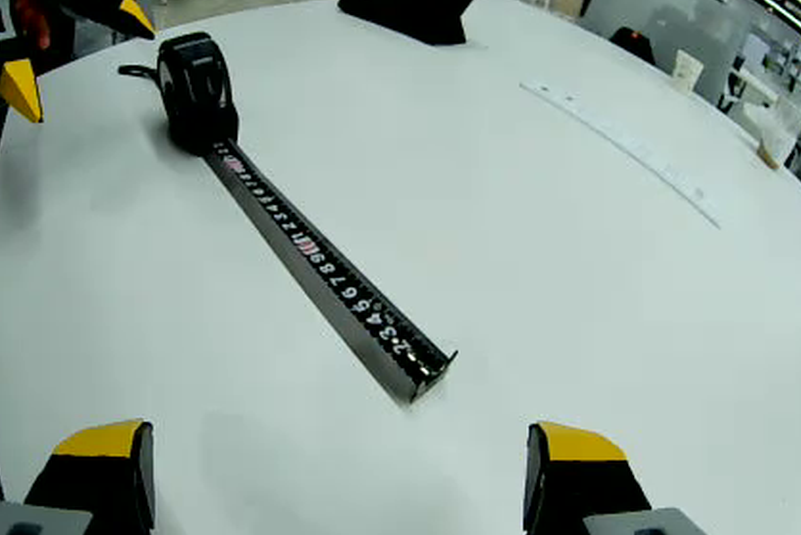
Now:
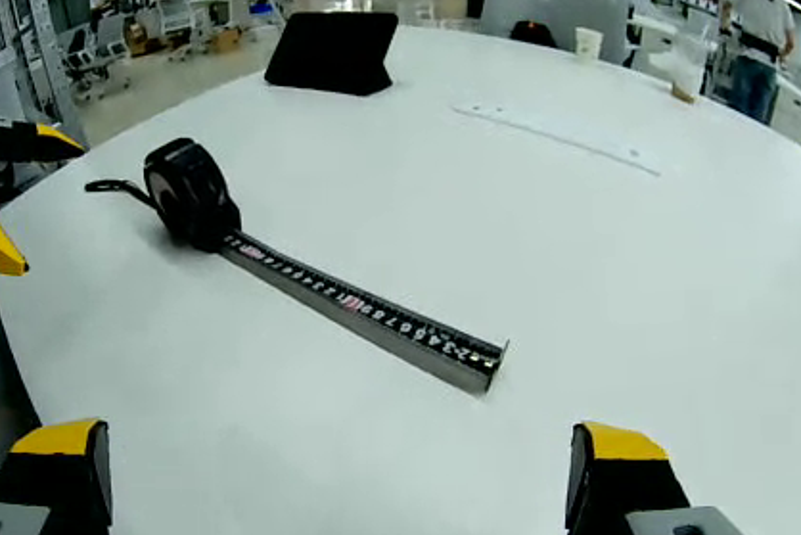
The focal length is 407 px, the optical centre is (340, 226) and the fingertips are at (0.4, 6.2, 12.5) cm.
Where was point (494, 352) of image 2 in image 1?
[436, 358]
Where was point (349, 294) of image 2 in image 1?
[308, 235]
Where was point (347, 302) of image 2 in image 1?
[302, 243]
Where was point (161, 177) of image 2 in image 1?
[166, 66]
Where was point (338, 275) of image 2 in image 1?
[306, 211]
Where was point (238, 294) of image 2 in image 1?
[205, 202]
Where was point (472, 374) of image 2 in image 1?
[400, 376]
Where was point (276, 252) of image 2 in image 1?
[257, 170]
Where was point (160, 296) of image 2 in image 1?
[131, 183]
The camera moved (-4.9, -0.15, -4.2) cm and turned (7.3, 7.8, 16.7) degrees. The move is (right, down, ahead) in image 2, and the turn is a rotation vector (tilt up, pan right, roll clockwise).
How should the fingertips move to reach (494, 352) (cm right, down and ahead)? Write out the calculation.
In image 1: (436, 358)
Lens distortion: too large to triangulate
Estimated depth ~ 21.4 cm
Right of the camera ~ 8.8 cm
Down from the camera ~ 7.2 cm
From the fingertips = (right, down, depth) - fingertips = (8.8, 7.2, 21.4) - (0.4, 6.2, 12.5) = (8.4, 1.0, 8.9) cm
Between the fingers? no
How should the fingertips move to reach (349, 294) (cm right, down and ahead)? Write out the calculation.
In image 1: (308, 235)
Lens distortion: small
Without the rotation = (308, 235) rotated by (-7.3, -7.8, -16.7) degrees = (263, 305)
Disparity in x = 263 - 349 = -86 px
Pixels from centre = 263 - 340 = -77 px
Depth = (focal length * move right - pixels from centre * move ahead) / disparity = (407 * (-4.9) - (-77) * (-4.2)) / (-86) = (-1994.3 - 323.4) / (-86) = -2317.7 / (-86) = 26.9 cm
Right of the camera = (x - centre x) * depth / focal length = (349 - 340) * 26.9 / 407 = 0.6 cm
Down from the camera = (y - centre y) * depth / focal length = (294 - 226) * 26.9 / 407 = 4.5 cm
From the fingertips = (right, down, depth) - fingertips = (0.6, 4.5, 26.9) - (0.4, 6.2, 12.5) = (0.2, -1.7, 14.4) cm
Between the fingers? no
